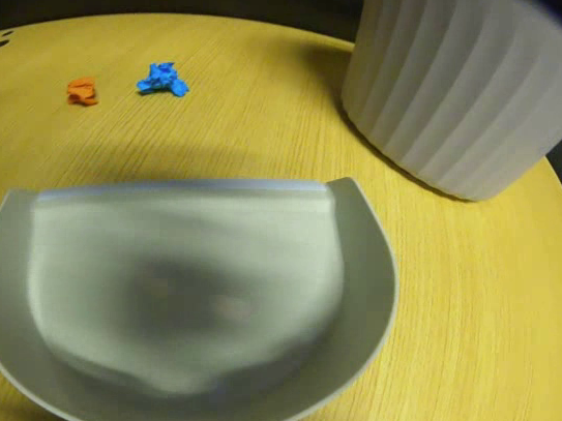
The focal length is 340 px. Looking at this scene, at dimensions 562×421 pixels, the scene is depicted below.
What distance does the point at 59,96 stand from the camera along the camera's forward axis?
0.812 feet

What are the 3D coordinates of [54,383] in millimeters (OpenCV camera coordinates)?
(-88, 77, 92)

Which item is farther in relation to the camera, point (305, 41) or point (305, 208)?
point (305, 41)

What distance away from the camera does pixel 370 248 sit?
160 millimetres

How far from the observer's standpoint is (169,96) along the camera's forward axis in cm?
26.3

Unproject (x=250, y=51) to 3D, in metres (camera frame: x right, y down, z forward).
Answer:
(-0.019, -0.212, 0.346)

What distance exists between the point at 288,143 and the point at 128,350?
0.640ft

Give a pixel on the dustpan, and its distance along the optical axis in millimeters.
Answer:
[184,290], 147 millimeters

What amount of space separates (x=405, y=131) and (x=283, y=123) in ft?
0.318

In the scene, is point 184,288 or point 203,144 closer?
point 184,288

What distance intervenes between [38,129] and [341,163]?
245 millimetres

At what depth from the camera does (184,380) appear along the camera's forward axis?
0.122 m

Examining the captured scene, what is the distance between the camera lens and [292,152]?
244 millimetres

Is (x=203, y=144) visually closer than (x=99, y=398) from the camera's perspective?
No

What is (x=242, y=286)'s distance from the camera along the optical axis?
155 millimetres

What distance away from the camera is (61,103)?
24.1 centimetres

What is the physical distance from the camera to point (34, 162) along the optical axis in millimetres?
196

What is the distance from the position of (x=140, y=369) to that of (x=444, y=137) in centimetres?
24.6
